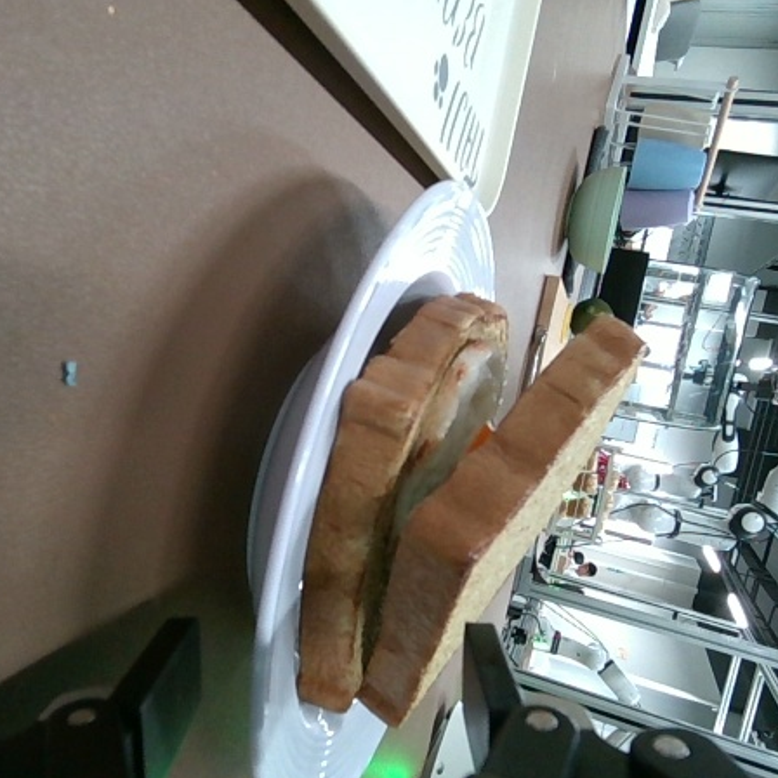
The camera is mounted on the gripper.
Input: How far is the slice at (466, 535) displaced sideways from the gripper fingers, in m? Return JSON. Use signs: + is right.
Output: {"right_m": 0.033}
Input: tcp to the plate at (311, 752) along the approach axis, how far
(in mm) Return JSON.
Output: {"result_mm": 34}
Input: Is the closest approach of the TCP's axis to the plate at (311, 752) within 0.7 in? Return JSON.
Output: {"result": false}
